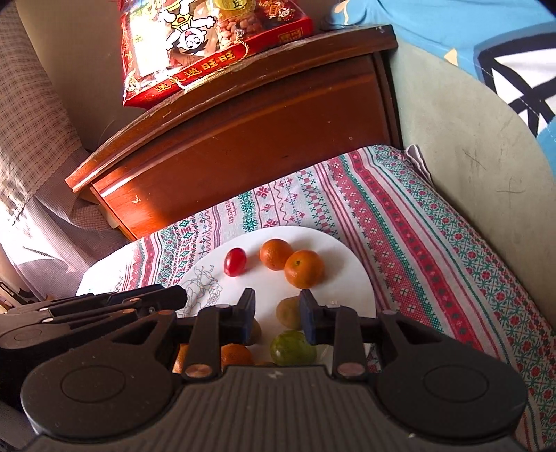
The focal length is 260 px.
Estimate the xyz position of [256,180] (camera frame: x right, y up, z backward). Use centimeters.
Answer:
(-2.4, 7.1, -33.9)

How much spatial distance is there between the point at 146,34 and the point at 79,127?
468 millimetres

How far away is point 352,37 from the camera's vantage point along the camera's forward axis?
0.205m

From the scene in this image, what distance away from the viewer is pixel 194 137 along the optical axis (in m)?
0.291

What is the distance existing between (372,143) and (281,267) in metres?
0.208

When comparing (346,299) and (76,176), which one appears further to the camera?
(76,176)

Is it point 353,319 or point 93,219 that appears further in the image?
point 93,219

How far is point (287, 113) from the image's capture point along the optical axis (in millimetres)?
279

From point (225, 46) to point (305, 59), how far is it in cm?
23.6

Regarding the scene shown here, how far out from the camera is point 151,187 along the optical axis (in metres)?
0.336

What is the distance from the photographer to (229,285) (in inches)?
9.91

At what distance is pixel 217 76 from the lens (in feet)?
0.767

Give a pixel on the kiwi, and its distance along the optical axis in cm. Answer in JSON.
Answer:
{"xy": [289, 312], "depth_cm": 17.9}

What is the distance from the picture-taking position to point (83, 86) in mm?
526

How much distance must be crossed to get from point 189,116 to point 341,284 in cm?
23.7

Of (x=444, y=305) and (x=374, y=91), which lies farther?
(x=374, y=91)

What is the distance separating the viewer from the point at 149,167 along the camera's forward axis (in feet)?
1.027

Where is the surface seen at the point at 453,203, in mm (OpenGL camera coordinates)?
(189, 33, -226)
